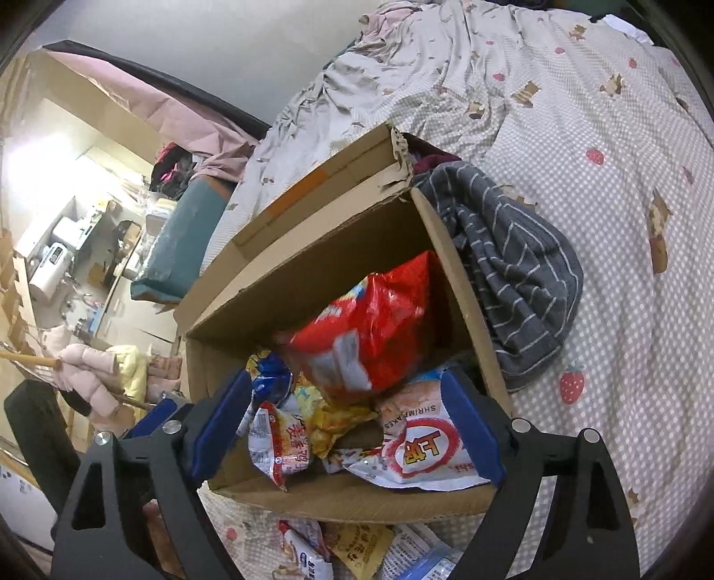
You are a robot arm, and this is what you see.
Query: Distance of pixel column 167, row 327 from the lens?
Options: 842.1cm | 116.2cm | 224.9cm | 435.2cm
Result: 224.9cm
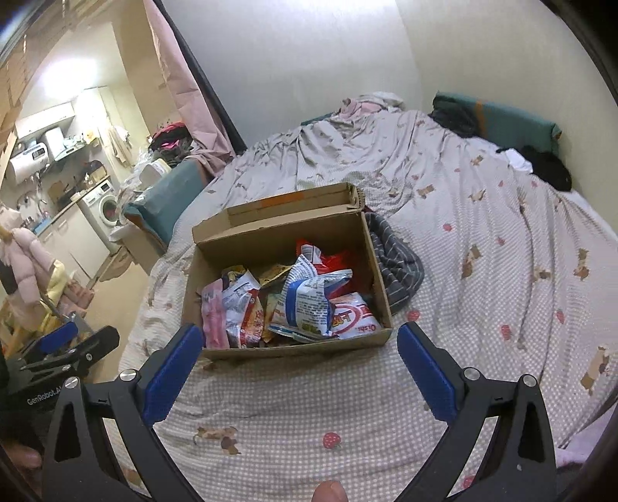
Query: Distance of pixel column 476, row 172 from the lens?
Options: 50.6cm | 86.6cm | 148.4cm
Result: 50.6cm
